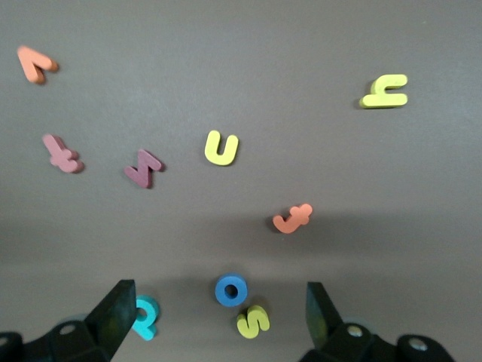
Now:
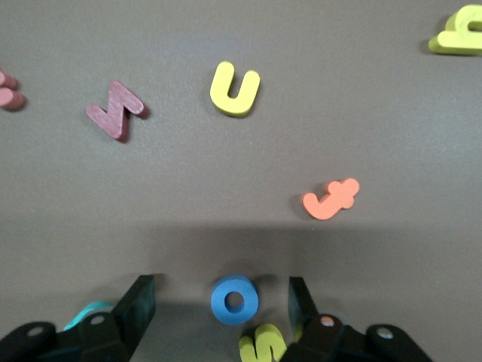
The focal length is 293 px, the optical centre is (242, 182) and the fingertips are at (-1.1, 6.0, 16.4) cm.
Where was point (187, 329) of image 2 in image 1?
[201, 311]
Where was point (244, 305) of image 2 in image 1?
[238, 293]
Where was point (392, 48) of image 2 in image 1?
[332, 107]
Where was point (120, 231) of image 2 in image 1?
[152, 248]
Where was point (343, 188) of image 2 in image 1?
[300, 211]
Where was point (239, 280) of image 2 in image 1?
[233, 277]
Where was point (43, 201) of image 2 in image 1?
[99, 230]
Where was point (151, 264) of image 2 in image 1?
[174, 268]
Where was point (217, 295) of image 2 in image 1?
[219, 287]
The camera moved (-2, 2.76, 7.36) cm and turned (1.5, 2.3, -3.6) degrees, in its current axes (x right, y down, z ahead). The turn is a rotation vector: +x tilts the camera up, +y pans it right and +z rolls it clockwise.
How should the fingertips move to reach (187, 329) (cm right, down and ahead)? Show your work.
Same point in image 1: (201, 311)
Lens distortion: small, but there's too little parallax to triangulate reliably
Depth ≈ 15.9 cm
Right of the camera = (x - centre x) × depth / focal length = (187 - 242) × 15.9 / 293 = -3.0 cm
Down from the camera = (y - centre y) × depth / focal length = (329 - 182) × 15.9 / 293 = 8.0 cm
Offset = (right, down, depth) - fingertips = (-3.0, 8.0, 15.9) - (-1.1, 6.0, 16.4) = (-1.9, 2.0, -0.5) cm
If I closed now, would that point be between the fingertips? no
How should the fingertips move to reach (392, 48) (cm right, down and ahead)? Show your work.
Same point in image 1: (332, 107)
Lens distortion: small
Without the rotation = (332, 107) rotated by (-1.5, -2.3, 3.6) degrees = (323, 121)
Shift in y = 121 - 48 = 73 px
Pixels from centre = 121 - 182 = -61 px
Depth = (focal length × move down - pixels from centre × move ahead) / shift = (293 × 2.76 - (-61) × 7.36) / 73 = (808.68 - (-448.96)) / 73 = 1257.64 / 73 = 17.2 cm
Right of the camera ≈ 8.9 cm
Down from the camera ≈ -8.0 cm
Offset = (right, down, depth) - fingertips = (8.9, -8.0, 17.2) - (-1.1, 6.0, 16.4) = (10.0, -14.0, 0.8) cm
If I closed now, would that point be between the fingertips? no
